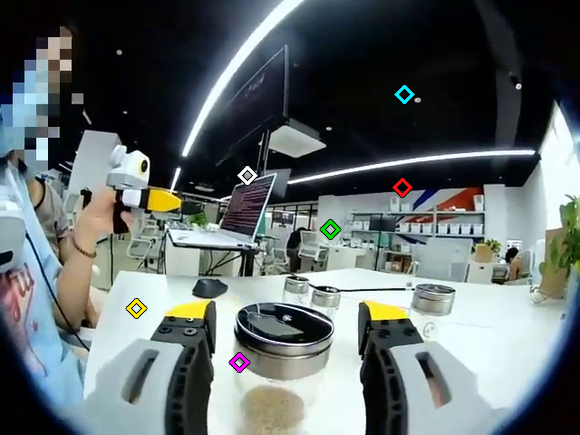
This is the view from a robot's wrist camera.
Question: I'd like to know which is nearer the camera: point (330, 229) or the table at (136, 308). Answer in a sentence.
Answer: From the camera's viewpoint, the closer of point (330, 229) and the table at (136, 308) is the table at (136, 308).

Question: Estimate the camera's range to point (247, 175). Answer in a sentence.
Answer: Point (247, 175) is at a depth of 2.02 m.

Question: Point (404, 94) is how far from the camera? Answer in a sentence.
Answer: The distance from the camera to point (404, 94) is 1.82 m.

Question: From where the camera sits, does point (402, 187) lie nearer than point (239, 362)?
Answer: no

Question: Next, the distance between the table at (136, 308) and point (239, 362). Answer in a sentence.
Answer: The table at (136, 308) and point (239, 362) are 0.29 m apart.

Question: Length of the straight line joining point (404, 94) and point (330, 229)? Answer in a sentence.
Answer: Point (330, 229) lies at a distance from point (404, 94) of about 4.40 m.

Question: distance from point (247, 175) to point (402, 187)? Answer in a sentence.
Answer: Going straight from point (247, 175) to point (402, 187) covers 4.56 m.

